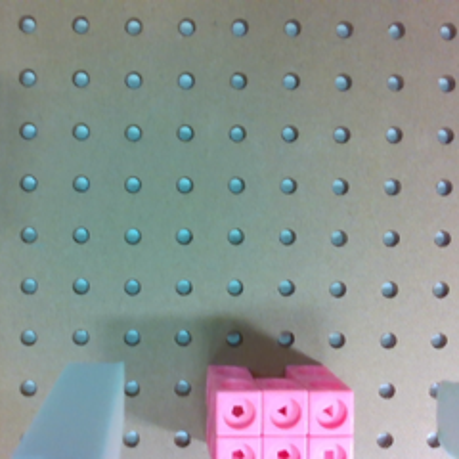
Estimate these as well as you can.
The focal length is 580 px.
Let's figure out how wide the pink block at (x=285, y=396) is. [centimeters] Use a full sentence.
The breadth of the pink block at (x=285, y=396) is about 1.9 cm.
